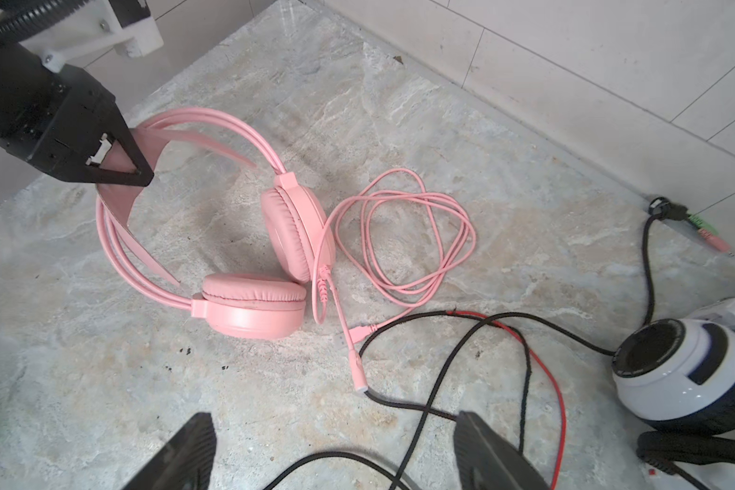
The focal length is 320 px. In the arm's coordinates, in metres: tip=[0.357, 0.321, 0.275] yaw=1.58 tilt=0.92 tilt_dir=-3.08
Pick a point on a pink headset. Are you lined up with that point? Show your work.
Pink headset: pixel (249, 305)
Where the gripper would land if lowered vertically: (344, 419)
Error right in the picture: about -0.080 m
Error up in the picture: about 0.086 m
Picture right, in the arm's axes = (cos(yaw), sin(yaw)) = (cos(1.58), sin(1.58)) = (-0.009, 1.000)
Picture up, in the arm's axes = (-sin(yaw), cos(yaw)) = (-1.000, -0.009)
Move = error right * picture right + error up * picture up = -0.080 * (-0.009, 1.000) + 0.086 * (-1.000, -0.009) = (-0.085, -0.081) m
Goal = tip + move = (0.357, 0.321) + (-0.085, -0.081) = (0.272, 0.240) m
Distance to move = sqrt((-0.085)^2 + (-0.081)^2) = 0.117 m
Lined up (within 0.02 m)? 0.117 >= 0.02, so no
